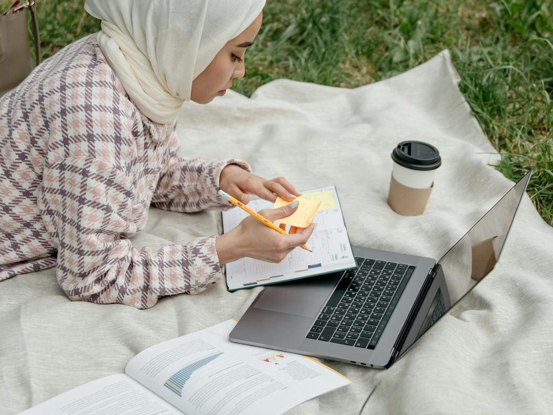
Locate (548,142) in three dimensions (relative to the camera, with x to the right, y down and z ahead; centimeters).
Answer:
(115, -27, 354)

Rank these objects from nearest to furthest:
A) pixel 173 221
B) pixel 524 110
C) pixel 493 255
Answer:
pixel 493 255, pixel 173 221, pixel 524 110

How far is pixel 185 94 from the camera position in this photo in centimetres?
264

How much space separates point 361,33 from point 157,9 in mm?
2142

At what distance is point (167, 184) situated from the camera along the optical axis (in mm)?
3186

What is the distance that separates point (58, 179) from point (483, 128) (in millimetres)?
2041

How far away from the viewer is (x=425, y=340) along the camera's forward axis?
95.8 inches

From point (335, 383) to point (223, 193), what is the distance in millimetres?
1003

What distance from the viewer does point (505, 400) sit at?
2308mm

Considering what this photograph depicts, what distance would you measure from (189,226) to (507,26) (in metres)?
2.24

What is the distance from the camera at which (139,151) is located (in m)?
2.67

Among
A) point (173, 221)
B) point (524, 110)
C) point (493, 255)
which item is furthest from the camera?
point (524, 110)

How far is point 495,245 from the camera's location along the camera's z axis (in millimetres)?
2389

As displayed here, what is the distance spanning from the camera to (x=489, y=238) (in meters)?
2.43

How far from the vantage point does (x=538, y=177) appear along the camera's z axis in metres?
3.40

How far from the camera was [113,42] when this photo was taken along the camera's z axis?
2.52 meters

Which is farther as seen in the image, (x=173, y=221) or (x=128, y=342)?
(x=173, y=221)

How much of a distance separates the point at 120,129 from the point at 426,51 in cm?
230

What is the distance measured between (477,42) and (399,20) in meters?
0.43

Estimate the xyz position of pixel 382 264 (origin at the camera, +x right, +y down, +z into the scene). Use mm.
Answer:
(356, 193, 2856)

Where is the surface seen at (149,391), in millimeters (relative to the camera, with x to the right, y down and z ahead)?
(-348, 506, 2361)

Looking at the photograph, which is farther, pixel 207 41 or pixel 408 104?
pixel 408 104

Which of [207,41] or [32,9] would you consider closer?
[207,41]
